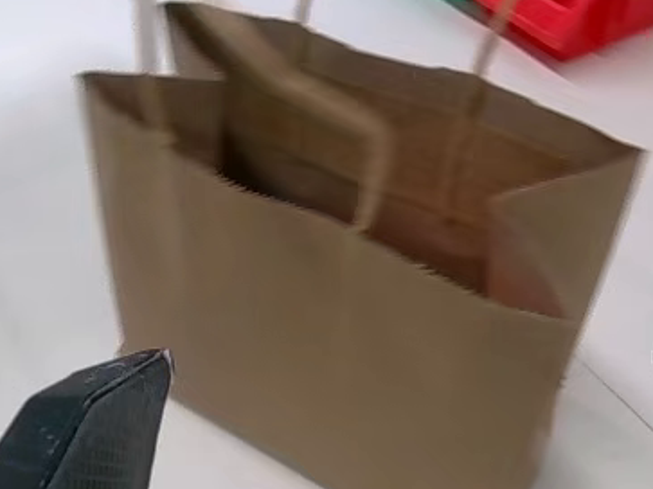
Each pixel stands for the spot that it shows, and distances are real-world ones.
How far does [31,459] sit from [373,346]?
0.17 meters

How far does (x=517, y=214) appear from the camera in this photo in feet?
0.68

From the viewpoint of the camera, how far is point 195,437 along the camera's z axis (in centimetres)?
33.1

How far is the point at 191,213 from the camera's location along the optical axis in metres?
0.25

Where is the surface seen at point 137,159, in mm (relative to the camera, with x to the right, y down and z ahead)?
(-66, -30, 252)

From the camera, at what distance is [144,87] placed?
0.26 meters

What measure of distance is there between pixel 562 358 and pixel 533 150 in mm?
75

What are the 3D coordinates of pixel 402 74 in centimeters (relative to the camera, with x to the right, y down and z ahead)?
(2.7, -6.0, 25.3)

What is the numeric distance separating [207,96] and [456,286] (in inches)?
5.26

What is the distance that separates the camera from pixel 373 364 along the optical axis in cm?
24.1

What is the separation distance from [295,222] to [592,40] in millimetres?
451

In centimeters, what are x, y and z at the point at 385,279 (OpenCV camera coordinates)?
(1.8, 1.1, 21.7)

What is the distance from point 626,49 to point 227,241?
0.50m

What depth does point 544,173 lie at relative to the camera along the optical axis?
0.784 ft

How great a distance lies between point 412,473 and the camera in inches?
10.44

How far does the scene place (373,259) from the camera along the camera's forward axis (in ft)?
0.71

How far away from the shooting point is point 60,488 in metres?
0.07
